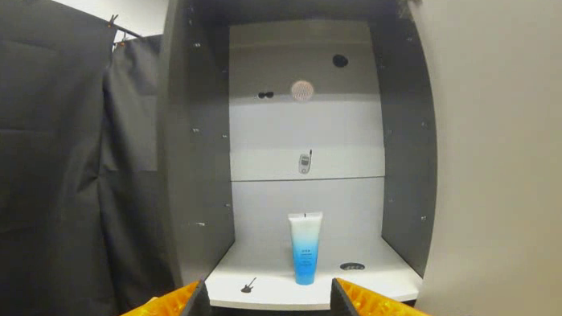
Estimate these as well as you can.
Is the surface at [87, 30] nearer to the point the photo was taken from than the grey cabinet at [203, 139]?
No.
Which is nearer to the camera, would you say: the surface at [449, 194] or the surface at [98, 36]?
The surface at [449, 194].
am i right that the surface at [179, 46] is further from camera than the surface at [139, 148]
No.
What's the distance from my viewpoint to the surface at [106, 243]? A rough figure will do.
Around 764 mm.
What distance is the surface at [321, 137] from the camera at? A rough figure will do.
Around 557 mm.
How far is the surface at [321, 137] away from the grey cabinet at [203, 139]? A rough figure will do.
Around 256 mm.
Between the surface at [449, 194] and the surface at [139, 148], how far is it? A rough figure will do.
Around 906 mm.
